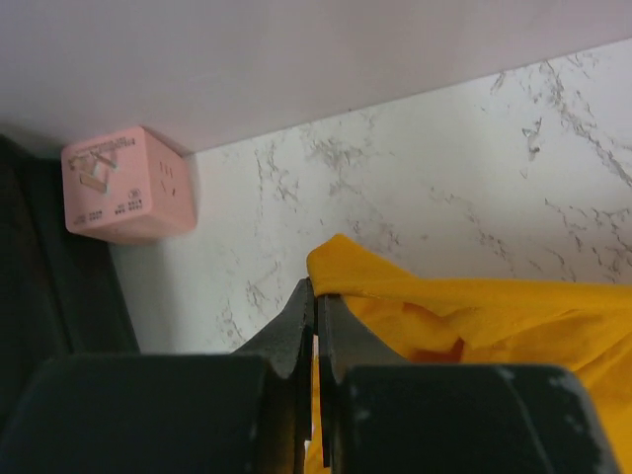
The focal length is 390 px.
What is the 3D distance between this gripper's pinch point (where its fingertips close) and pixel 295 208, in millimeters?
142

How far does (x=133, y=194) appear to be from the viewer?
237 millimetres

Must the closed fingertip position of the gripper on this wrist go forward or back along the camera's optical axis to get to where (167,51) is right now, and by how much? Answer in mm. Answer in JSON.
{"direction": "forward", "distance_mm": 38}

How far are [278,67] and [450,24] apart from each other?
0.098m

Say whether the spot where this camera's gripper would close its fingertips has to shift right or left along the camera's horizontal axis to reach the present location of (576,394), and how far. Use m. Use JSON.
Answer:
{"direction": "right", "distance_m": 0.023}

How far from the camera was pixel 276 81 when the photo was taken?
9.14 inches

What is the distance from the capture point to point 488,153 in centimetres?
27.0

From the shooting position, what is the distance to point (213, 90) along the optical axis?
0.227 meters

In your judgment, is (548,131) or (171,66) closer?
(171,66)

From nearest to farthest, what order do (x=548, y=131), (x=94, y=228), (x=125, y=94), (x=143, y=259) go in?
(x=125, y=94)
(x=94, y=228)
(x=548, y=131)
(x=143, y=259)

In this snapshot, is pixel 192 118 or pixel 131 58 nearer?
pixel 131 58

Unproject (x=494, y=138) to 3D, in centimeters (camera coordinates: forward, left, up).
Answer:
(27.0, -12.1, 7.0)

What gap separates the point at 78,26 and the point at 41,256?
0.430ft

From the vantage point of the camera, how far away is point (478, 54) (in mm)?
248

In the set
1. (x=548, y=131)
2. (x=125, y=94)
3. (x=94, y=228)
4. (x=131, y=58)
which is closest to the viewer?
(x=131, y=58)

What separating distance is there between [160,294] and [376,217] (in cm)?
17.1

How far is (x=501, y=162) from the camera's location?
268 millimetres

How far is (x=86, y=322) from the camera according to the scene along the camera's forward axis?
0.776 feet

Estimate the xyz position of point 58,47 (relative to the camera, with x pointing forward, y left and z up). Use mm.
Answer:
(170, 117, 85)

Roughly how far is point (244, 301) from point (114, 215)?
0.104 m

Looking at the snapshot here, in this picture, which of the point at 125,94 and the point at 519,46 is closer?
the point at 125,94

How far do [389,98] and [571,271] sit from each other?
6.73 inches

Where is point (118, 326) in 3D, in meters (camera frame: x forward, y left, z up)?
(0.256, 0.135, -0.059)

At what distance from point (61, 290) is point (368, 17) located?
23.0 centimetres

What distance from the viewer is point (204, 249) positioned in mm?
291

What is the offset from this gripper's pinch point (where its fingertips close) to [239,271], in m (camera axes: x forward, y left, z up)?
(0.136, 0.059, -0.005)

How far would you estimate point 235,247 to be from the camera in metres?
0.288
